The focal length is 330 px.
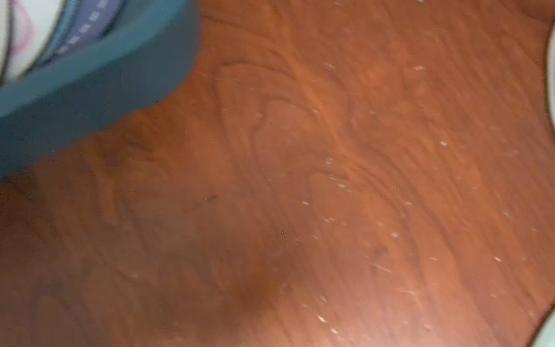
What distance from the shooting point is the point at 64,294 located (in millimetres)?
158

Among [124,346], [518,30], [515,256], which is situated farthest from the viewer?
[518,30]

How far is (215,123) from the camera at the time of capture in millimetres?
179

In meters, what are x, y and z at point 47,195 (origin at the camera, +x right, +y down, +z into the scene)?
(-0.119, 0.011, 0.167)

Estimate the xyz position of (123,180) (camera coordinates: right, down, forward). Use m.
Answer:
(-0.081, 0.004, 0.171)

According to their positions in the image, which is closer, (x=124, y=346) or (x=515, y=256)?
(x=124, y=346)

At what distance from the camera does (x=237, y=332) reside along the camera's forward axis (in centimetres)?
16.0

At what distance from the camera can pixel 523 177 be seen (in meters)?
0.184

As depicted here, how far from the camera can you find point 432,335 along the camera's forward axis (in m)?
0.165

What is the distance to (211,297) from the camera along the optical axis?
0.532 feet

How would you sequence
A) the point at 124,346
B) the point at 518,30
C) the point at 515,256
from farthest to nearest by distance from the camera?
the point at 518,30
the point at 515,256
the point at 124,346

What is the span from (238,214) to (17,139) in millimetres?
98

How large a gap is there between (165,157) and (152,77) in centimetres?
4.6

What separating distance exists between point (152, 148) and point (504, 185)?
19.2 centimetres

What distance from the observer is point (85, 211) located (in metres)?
0.167

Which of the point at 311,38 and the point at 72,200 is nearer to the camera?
the point at 72,200

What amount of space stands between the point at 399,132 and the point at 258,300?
0.373 feet

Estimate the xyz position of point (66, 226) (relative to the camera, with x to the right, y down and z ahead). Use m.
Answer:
(-0.108, 0.026, 0.165)

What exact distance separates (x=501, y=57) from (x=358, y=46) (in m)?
0.084

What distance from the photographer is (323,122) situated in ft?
0.601

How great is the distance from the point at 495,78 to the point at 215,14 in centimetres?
16.5

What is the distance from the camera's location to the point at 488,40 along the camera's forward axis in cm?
19.8

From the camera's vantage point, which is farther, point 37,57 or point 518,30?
point 518,30
